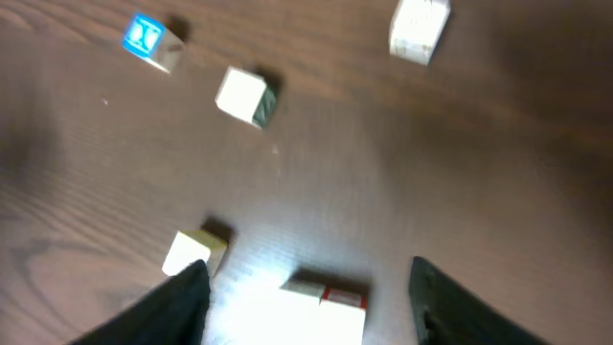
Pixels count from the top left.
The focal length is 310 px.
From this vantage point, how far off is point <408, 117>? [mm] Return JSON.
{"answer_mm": 232}
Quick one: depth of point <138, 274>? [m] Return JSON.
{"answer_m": 0.266}
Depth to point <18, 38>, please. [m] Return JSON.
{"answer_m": 0.317}
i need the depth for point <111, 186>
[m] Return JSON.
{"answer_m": 0.279}
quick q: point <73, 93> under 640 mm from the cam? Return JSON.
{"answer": true}
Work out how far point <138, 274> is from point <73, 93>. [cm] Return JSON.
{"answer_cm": 18.5}
